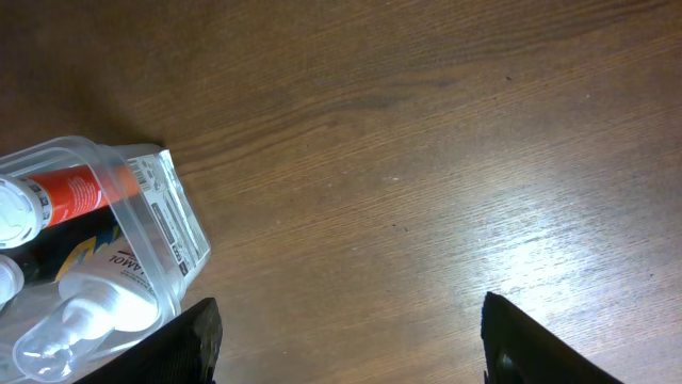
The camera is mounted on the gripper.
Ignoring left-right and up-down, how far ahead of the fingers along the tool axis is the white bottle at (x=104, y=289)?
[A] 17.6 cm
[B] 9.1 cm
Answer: [B]
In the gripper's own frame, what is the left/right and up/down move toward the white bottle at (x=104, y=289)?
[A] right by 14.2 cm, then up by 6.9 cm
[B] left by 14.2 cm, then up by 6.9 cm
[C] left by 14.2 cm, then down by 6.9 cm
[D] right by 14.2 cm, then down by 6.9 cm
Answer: [C]
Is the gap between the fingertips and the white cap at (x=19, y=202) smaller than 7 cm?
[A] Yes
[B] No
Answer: [B]
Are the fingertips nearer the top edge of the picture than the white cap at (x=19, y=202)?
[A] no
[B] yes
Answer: [A]
